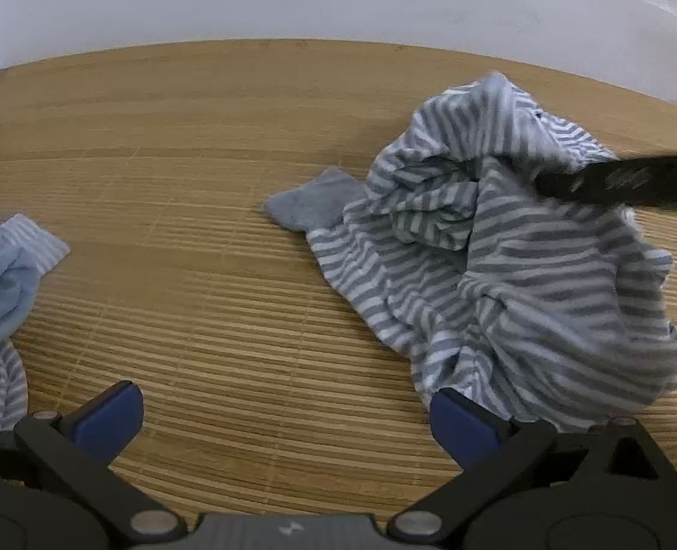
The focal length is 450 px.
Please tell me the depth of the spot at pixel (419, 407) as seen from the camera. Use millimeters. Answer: approximately 229 mm
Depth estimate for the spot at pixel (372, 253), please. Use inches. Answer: approximately 10.9 in
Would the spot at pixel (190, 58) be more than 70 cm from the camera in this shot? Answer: nope
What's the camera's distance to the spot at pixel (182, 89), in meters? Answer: approximately 0.464 m
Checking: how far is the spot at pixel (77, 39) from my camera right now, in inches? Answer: approximately 21.6 in
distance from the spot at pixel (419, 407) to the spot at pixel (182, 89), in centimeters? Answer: approximately 42.5 cm
